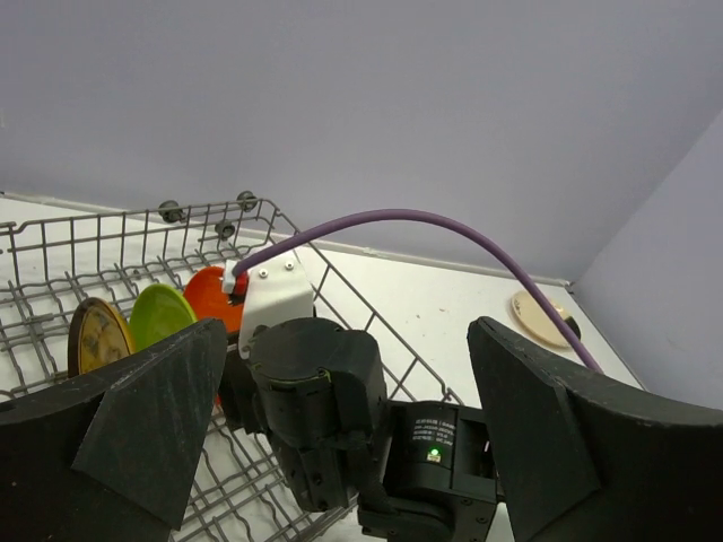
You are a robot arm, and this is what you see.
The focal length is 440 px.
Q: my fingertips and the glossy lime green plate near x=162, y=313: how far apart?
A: 35.7 centimetres
